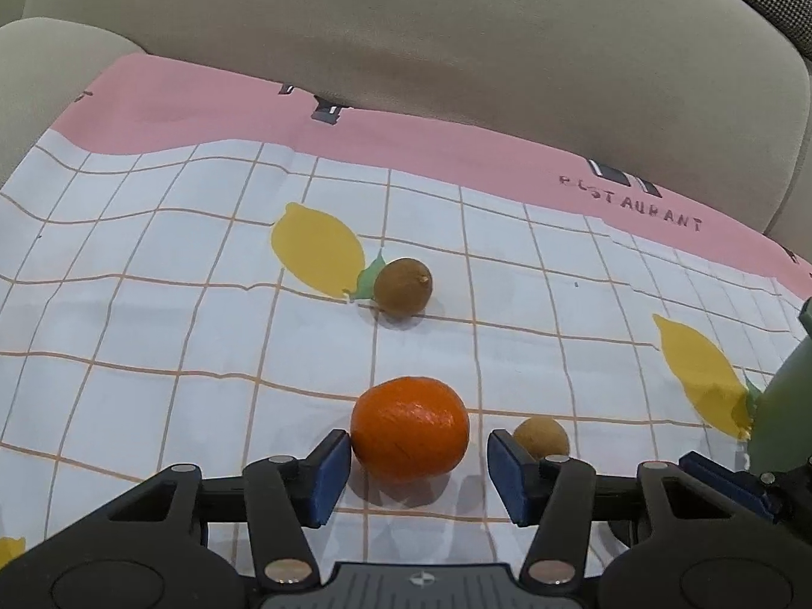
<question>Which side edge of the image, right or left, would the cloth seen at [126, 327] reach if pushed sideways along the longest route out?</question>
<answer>right</answer>
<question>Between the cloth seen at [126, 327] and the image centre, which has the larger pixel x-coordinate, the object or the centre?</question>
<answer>the centre</answer>
